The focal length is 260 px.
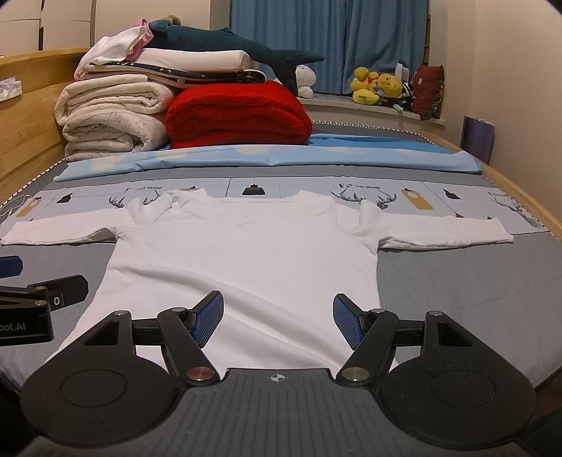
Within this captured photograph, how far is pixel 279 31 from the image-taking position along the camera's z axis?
157.5 cm

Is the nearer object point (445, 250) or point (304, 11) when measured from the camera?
point (445, 250)

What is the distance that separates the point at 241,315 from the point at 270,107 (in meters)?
0.782

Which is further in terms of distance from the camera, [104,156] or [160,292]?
[104,156]

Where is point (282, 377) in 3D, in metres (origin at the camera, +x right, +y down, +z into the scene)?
(0.001, 0.033, 0.055)

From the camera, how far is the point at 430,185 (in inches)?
29.05

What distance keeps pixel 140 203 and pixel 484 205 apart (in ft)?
3.247

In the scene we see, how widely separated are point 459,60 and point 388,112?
0.648m

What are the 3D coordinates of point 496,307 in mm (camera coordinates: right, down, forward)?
(373, 123, 321)

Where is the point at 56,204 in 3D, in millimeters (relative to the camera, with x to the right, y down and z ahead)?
(-681, -96, 591)

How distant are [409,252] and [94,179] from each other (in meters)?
0.966

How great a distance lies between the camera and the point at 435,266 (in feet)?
1.366

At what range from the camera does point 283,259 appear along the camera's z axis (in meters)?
0.426

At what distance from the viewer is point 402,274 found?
403 mm

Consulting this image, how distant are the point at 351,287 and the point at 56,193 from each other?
950mm

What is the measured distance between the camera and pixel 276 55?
0.929 meters

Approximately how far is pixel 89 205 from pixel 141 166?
0.252 meters

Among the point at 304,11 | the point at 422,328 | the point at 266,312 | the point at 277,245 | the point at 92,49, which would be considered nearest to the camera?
the point at 422,328

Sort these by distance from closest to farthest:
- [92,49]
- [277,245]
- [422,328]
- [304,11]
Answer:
[422,328] < [277,245] < [92,49] < [304,11]

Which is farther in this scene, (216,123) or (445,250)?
(216,123)

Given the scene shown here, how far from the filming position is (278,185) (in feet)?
2.244

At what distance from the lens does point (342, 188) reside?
2.212ft

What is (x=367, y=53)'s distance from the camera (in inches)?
66.87
